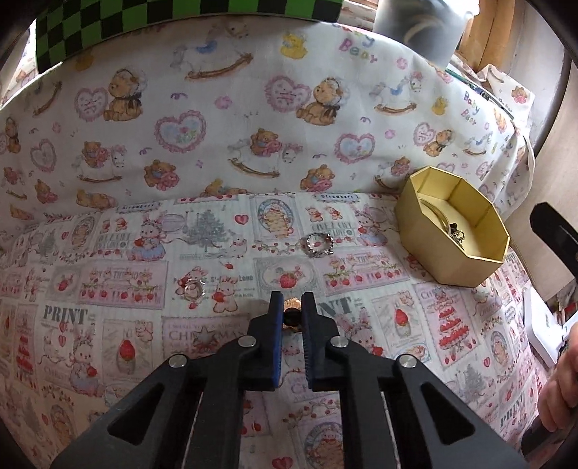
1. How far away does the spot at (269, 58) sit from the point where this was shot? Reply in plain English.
It's 9.9cm away.
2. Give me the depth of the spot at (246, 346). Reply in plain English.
The depth is 7.0cm.
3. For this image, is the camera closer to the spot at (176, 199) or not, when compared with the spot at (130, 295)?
No.
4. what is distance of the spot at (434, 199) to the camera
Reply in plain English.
21.9cm.
